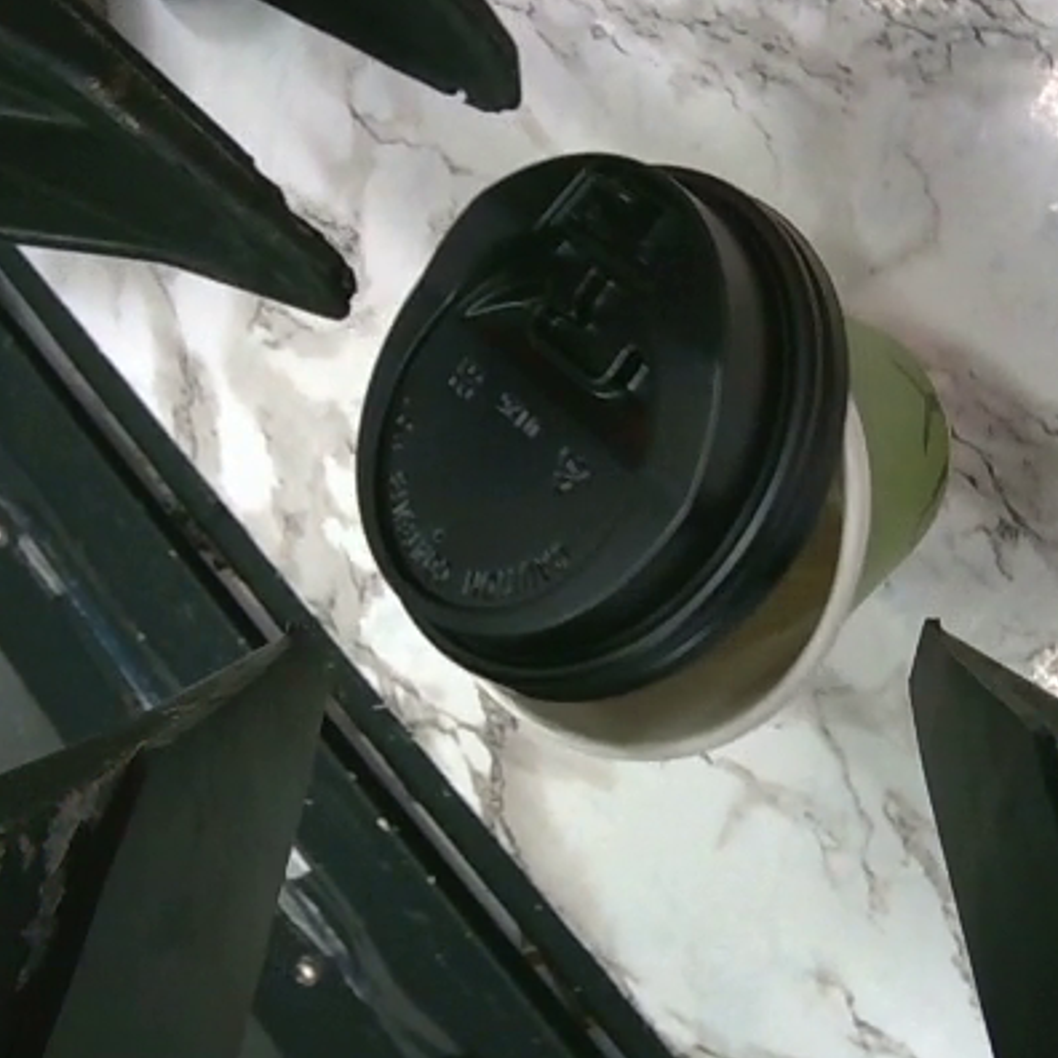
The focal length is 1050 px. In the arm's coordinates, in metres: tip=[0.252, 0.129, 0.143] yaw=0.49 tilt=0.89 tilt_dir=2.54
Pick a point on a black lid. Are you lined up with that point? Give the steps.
Black lid: pixel (599, 439)
Going straight down, the gripper lands at: (623, 658)
Gap right in the picture ≈ -0.005 m
Gap up in the picture ≈ 0.031 m
Picture right, in the arm's axes = (cos(yaw), sin(yaw)) = (cos(0.49), sin(0.49)) = (0.882, 0.471)
Picture up, in the arm's axes = (-sin(yaw), cos(yaw)) = (-0.471, 0.882)
Move = gap right × picture right + gap up × picture up = -0.005 × (0.882, 0.471) + 0.031 × (-0.471, 0.882) = (-0.019, 0.025) m
New position = tip + move = (0.252, 0.129) + (-0.019, 0.025) = (0.233, 0.154) m
Length of the move = √((-0.019)² + 0.025²) = 0.031 m
Lined up (within 0.02 m)? 0.031 ≥ 0.02, so no
